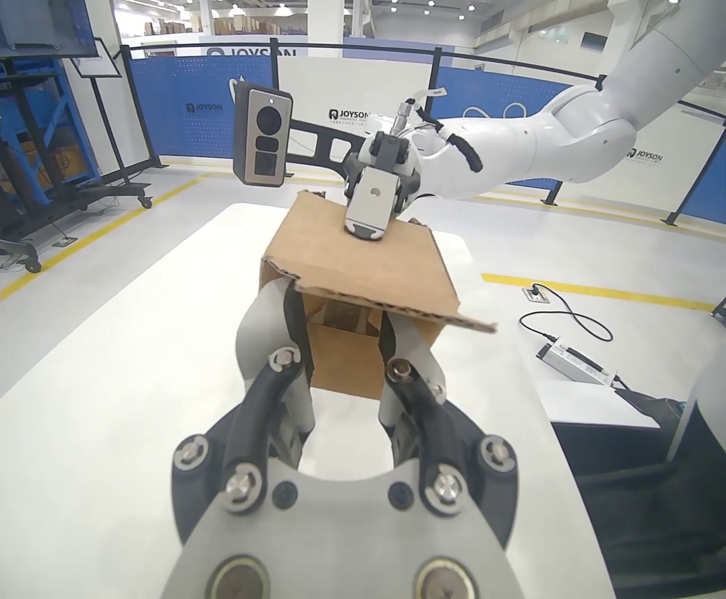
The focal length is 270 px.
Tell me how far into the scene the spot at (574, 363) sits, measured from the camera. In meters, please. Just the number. 1.06
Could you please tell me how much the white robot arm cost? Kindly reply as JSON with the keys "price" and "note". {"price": null, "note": "The price of the robot arm can't be told from the photo."}
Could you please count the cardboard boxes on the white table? There is one cardboard box on the white table.
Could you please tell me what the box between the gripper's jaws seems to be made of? It seems to be made of brown cardboard.
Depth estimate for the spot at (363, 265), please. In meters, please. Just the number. 0.11
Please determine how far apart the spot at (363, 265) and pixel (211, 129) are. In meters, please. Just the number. 3.48
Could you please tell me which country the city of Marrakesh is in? Morocco
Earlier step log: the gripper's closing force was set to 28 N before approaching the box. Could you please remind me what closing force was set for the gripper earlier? The gripper's closing force was set to 28 N.
